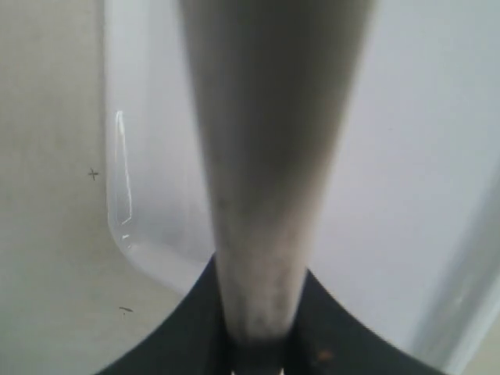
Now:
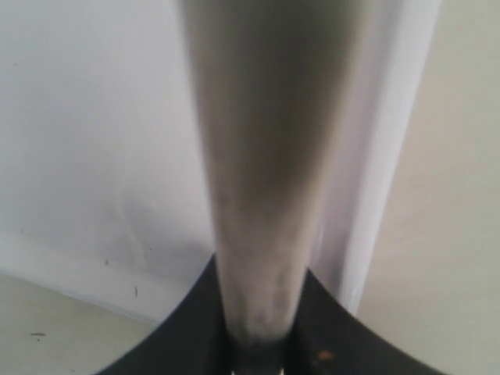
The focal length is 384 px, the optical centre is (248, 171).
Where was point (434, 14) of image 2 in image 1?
out of view
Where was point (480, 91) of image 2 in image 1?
out of view
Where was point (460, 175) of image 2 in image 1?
out of view
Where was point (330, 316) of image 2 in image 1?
on the gripper
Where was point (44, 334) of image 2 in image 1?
[130, 309]
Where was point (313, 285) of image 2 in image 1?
on the gripper
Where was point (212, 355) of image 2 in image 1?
on the gripper
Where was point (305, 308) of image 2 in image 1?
on the gripper
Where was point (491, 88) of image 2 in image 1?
out of view
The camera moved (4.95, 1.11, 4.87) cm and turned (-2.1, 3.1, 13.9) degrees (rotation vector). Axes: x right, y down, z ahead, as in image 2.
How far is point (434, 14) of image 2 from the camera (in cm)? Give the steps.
In image 1: out of view, so can't triangulate
Estimated depth ≈ 8.9 cm
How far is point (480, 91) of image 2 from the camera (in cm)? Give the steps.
In image 1: out of view, so can't triangulate
Estimated depth ≈ 9.4 cm
